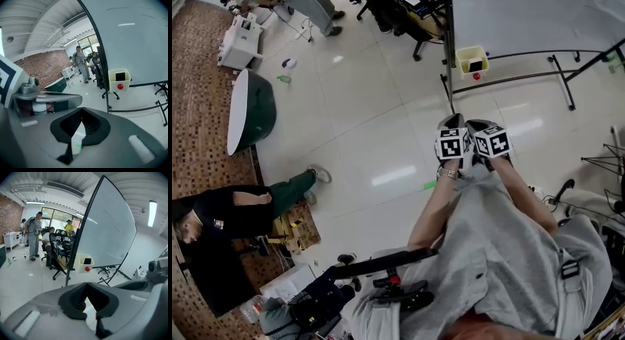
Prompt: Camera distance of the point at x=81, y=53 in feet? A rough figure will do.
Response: 6 feet.

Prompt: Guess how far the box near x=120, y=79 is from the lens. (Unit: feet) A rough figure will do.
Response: 1 foot.

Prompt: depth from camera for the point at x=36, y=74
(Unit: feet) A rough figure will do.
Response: 6 feet.

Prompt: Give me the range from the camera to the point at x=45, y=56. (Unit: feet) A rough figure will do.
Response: 7 feet.

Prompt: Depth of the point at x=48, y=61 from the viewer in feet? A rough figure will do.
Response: 8 feet.

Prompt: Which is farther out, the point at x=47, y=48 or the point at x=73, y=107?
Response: The point at x=47, y=48.

